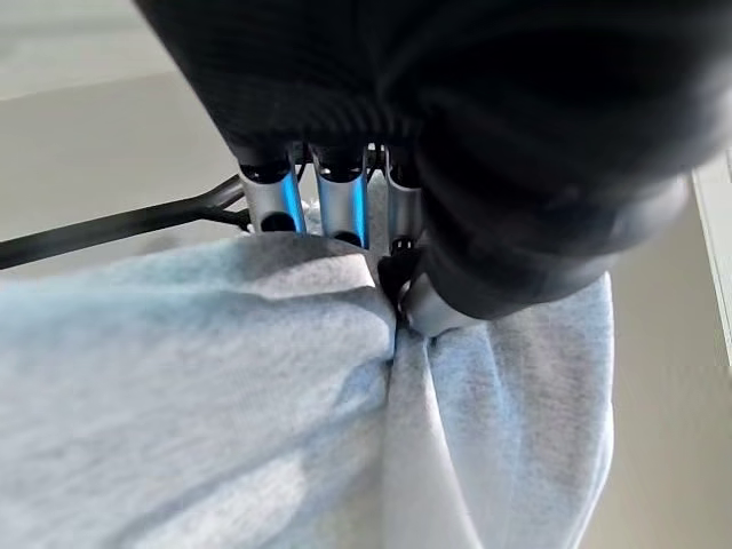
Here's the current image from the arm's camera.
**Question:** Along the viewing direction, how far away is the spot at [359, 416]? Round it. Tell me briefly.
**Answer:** The range from the camera to the spot at [359, 416] is 11 cm.

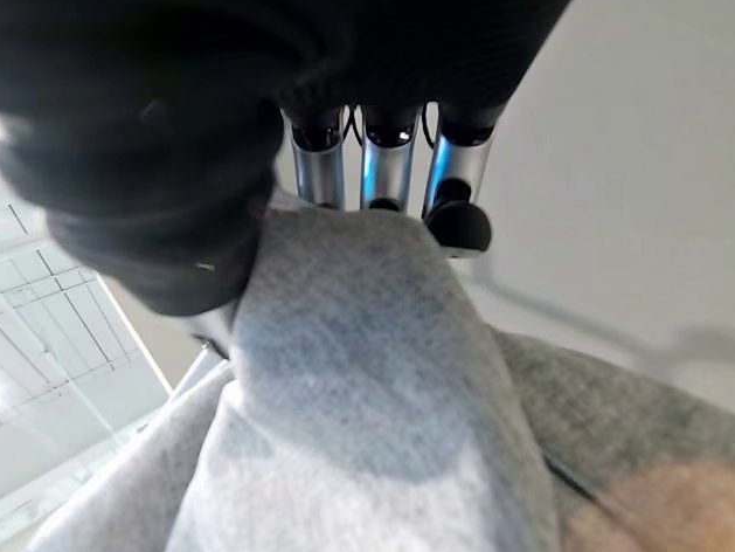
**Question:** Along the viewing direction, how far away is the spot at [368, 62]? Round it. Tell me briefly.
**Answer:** The range from the camera to the spot at [368, 62] is 6 cm.

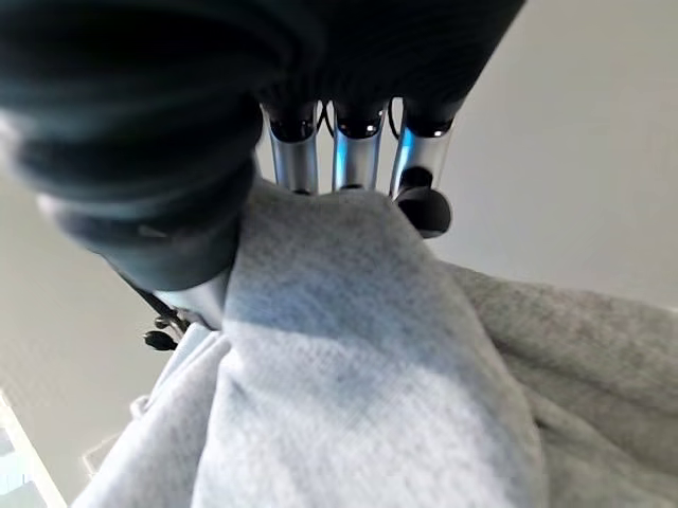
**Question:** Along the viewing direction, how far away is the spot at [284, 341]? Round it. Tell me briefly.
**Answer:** The range from the camera to the spot at [284, 341] is 8 cm.

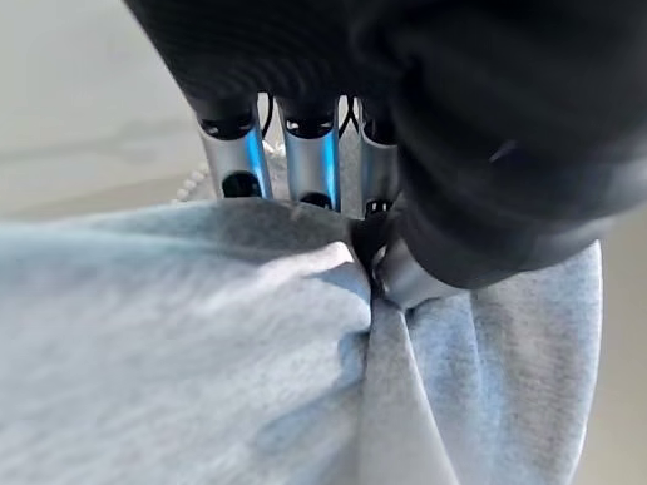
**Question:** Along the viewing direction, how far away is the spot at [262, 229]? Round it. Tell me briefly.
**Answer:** The range from the camera to the spot at [262, 229] is 11 cm.

